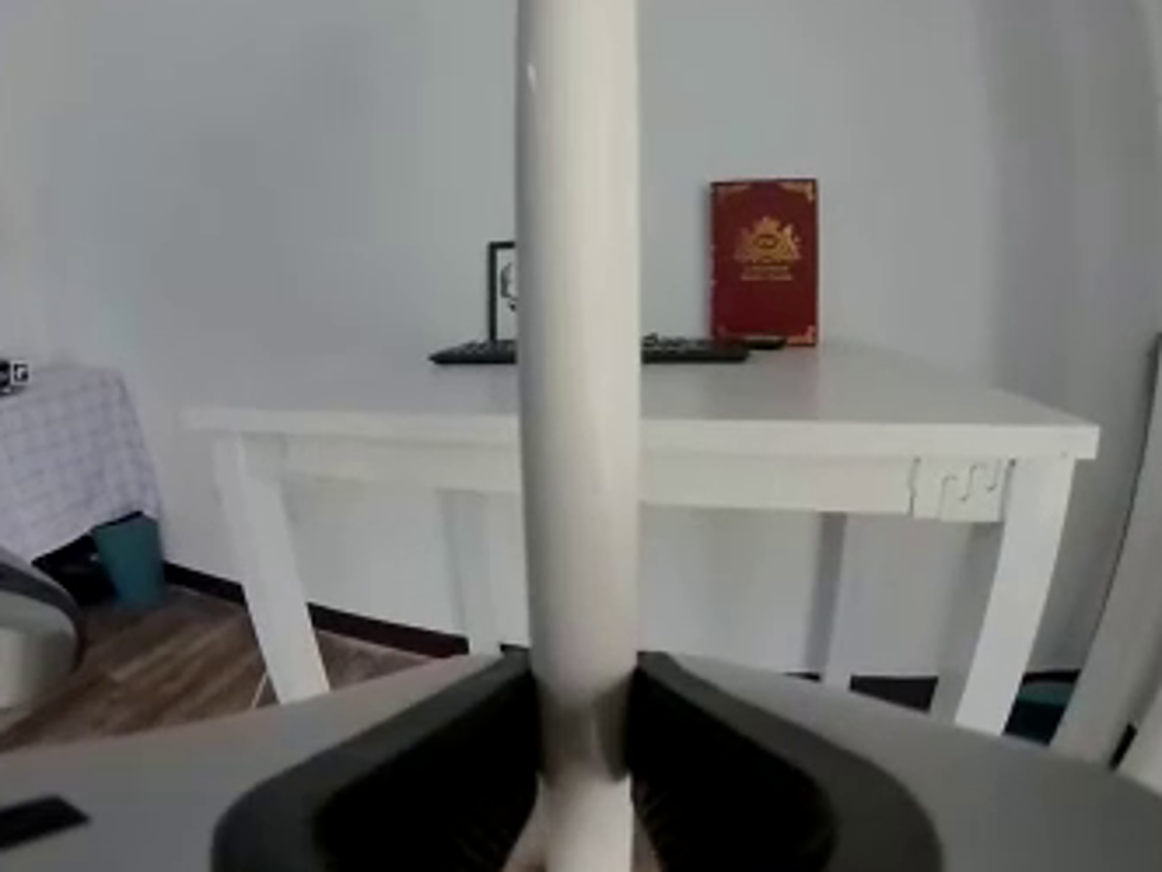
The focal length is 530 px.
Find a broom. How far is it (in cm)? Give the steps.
Position in the image: (579, 218)
Opposite edges: (519, 365), (638, 365)
Apparent span = 638 - 519 = 119 px
Actual span ≈ 2.1 cm
Distance from the camera = focal length * actual span / apparent span = 530 * 2.1 / 119 = 9.4 cm
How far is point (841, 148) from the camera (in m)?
0.782
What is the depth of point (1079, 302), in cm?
71.8
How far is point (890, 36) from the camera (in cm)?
71.8
